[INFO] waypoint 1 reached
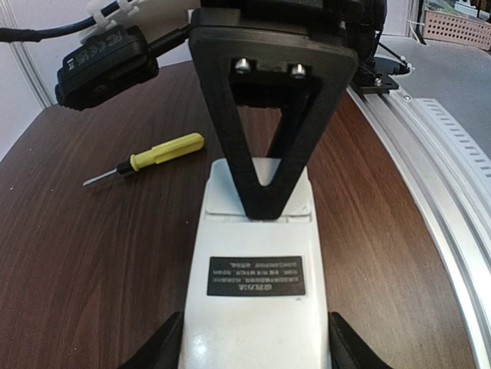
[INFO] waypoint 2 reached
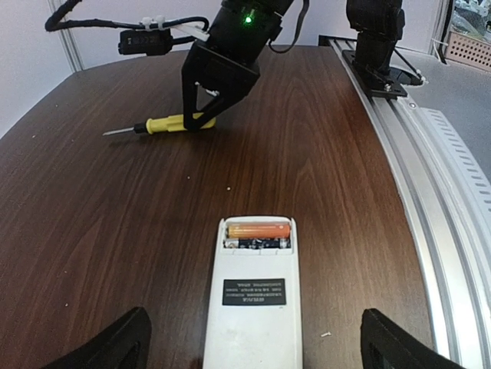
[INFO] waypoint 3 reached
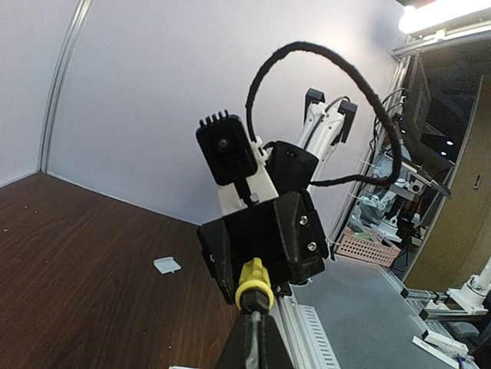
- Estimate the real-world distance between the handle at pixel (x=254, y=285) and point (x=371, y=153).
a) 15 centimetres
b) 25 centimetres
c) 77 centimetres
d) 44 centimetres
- c)
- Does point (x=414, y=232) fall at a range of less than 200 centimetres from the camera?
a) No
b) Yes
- a)
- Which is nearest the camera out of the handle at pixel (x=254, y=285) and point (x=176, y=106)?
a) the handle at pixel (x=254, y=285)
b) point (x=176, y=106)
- a)
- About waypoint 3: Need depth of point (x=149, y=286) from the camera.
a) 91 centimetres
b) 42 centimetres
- b)
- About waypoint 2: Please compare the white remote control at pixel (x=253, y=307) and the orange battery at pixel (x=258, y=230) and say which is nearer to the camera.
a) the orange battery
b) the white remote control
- b)
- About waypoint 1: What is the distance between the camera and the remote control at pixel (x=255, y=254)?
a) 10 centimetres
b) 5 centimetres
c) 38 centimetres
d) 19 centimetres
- a)
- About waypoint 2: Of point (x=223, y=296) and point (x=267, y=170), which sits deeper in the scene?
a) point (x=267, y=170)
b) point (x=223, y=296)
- a)
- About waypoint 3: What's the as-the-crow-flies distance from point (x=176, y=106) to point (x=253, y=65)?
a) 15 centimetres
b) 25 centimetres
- b)
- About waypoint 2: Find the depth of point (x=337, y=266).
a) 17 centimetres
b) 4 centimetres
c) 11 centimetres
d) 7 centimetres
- a)
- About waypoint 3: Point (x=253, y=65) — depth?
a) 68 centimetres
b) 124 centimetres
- a)
